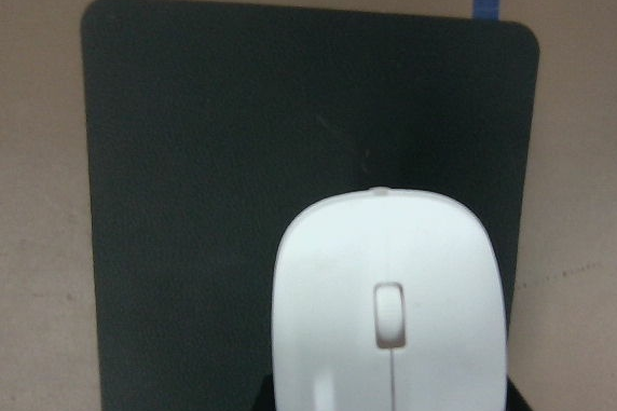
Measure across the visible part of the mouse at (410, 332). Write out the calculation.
Physical span ≈ 5.7 cm
Edge pixels: (272, 332), (505, 332)
Apparent span = 505 − 272 = 233 px
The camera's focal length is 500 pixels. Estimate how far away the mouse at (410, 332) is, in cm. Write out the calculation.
Distance from the camera = focal length × physical span ÷ apparent span = 500 × 5.7 ÷ 233 = 12.2 cm
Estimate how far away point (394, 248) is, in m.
0.123
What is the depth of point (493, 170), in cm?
19.8
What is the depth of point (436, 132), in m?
0.193
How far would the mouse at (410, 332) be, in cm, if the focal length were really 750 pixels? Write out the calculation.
Distance from the camera = focal length × physical span ÷ apparent span = 750 × 5.7 ÷ 233 = 18.3 cm
